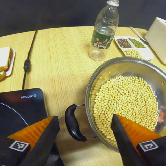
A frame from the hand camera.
I'm wondering how far the plate seen at x=10, y=69 is from the surface at x=20, y=113.
15.9cm

Which one's nearer, the surface at x=124, y=56 or the surface at x=41, y=98?
The surface at x=41, y=98

Which one is closer to the lens, the surface at x=84, y=2 or the plate seen at x=10, y=69, in this image?
The plate seen at x=10, y=69

If I'm looking through this camera, how far away is the surface at x=59, y=12?
40.6cm

